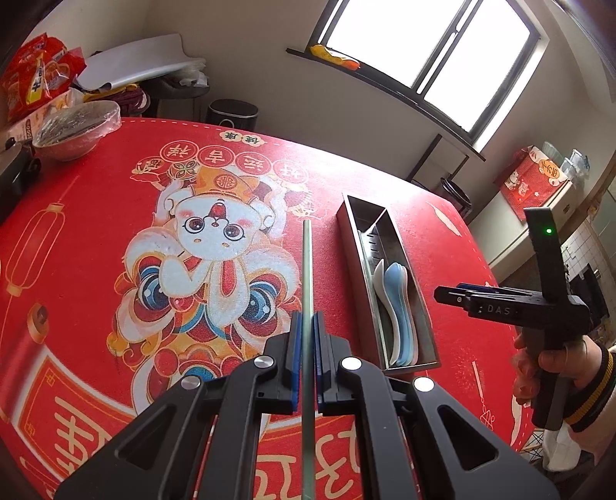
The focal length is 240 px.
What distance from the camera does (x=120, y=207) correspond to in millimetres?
246

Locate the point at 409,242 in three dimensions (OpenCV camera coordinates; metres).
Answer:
(0.205, -0.028, 0.438)

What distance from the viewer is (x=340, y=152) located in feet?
4.214

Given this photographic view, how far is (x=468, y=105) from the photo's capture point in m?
1.136

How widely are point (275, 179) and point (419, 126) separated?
1241 millimetres

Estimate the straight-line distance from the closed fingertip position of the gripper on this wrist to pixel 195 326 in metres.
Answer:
0.137

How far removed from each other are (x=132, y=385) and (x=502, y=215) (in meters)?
2.140

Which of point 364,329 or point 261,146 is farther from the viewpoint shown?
point 261,146

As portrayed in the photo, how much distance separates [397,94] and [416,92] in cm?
24.2

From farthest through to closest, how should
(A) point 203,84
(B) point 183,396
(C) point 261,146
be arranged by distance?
1. (A) point 203,84
2. (C) point 261,146
3. (B) point 183,396

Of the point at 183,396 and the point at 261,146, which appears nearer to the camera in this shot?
the point at 183,396

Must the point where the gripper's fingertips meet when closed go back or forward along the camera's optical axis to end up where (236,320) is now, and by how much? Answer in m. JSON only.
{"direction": "forward", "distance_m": 0.097}

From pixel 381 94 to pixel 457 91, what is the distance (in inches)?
26.44

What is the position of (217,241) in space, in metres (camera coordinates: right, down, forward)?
(-0.108, -0.018, 0.277)

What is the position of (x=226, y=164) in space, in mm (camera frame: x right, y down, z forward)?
(-139, -160, 378)

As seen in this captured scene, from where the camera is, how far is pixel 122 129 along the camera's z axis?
1.118 feet

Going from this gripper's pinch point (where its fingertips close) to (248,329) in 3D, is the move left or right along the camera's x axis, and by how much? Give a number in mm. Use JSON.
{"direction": "left", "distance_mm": 58}

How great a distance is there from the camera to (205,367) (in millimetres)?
187

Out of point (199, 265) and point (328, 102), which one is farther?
point (328, 102)

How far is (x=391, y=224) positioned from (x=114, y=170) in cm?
47.6

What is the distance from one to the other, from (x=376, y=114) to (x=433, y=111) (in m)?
0.475

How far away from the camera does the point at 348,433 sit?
7.47 inches

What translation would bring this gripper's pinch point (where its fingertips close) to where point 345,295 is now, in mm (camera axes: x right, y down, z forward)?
(51, 16, 170)

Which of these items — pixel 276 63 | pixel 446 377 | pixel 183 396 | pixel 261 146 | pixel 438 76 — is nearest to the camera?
pixel 183 396

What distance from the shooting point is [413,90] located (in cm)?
106.9

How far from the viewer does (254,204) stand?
1.124 ft

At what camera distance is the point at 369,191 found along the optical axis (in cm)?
49.9
